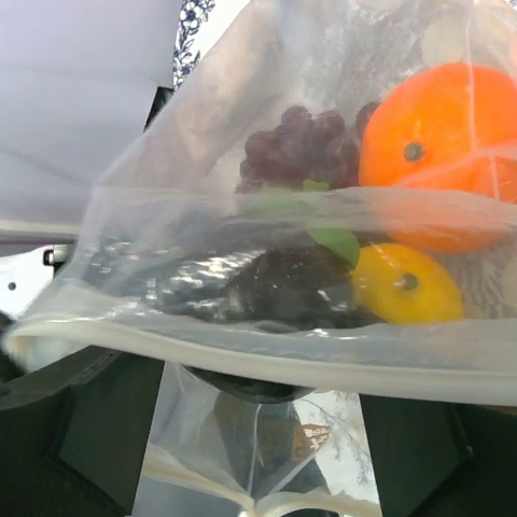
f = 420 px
Depth-wise, along the approach, the orange at column 455, row 112 lies in front of the fingers by 6 centimeters.
With respect to the fingers, the orange at column 455, row 112 is located on the right.
